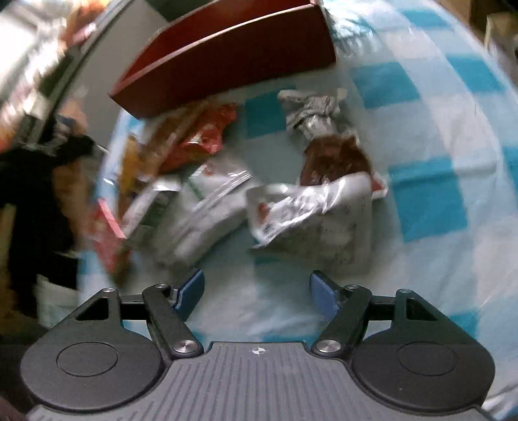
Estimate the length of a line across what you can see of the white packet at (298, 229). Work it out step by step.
True size: about 7.2 cm
Edges: (254, 236), (371, 220)
Apparent size = sqrt((371 - 254)^2 + (236 - 220)^2) = 118 px
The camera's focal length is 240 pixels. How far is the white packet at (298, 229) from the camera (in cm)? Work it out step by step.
Depth = focal length * true size / apparent size = 240 * 7.2 / 118 = 14.6 cm
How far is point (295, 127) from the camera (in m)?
0.179
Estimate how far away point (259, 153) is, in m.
0.201
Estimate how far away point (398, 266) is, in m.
0.135
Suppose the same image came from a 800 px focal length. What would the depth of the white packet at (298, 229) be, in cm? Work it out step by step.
Depth = focal length * true size / apparent size = 800 * 7.2 / 118 = 48.8 cm
